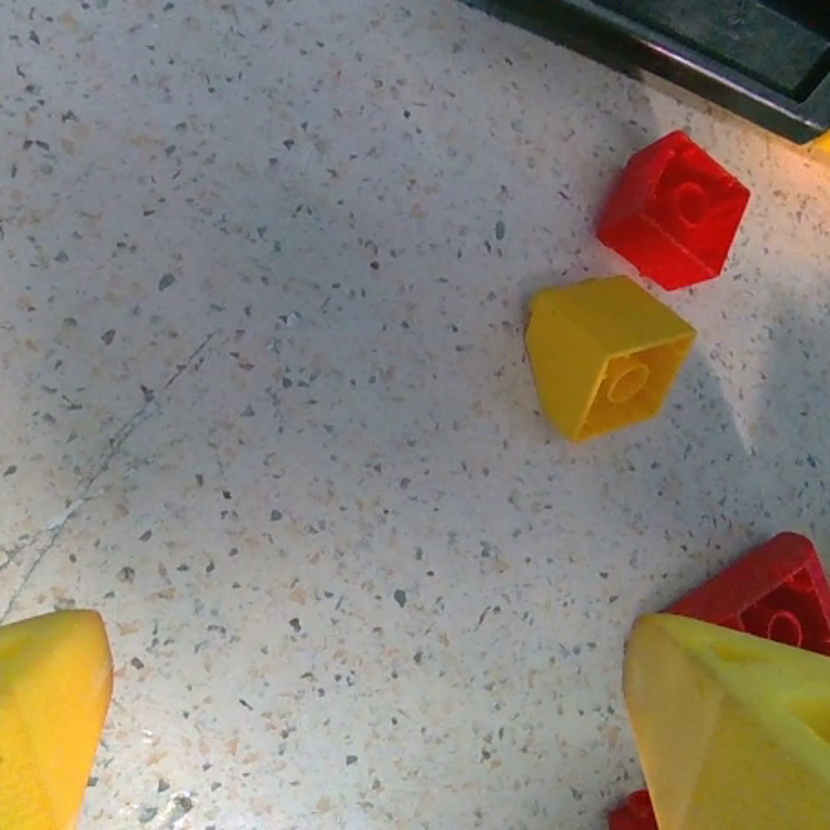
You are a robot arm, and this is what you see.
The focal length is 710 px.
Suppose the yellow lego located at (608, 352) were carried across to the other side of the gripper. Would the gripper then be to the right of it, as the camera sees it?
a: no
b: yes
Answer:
b
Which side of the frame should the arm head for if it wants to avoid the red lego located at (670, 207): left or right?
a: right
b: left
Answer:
b
